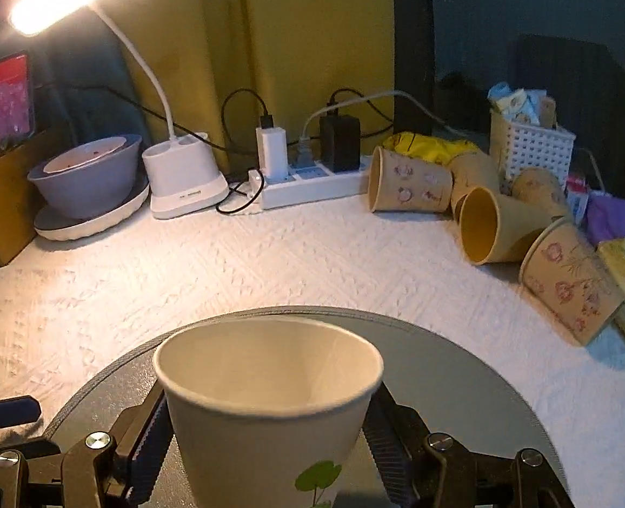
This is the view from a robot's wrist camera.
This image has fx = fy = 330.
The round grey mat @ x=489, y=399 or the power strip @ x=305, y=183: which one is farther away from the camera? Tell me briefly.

The power strip, by depth.

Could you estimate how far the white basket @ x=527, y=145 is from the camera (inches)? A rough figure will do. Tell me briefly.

About 12 inches from the camera.

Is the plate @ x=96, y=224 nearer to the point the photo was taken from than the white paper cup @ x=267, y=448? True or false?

false

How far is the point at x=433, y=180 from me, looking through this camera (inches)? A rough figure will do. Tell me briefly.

Roughly 13 inches from the viewpoint.

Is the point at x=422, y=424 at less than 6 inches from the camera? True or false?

true

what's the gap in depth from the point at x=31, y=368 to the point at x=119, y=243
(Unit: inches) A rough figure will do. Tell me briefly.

Roughly 6 inches farther from the camera.

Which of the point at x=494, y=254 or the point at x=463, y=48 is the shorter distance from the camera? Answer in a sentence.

It's the point at x=494, y=254.

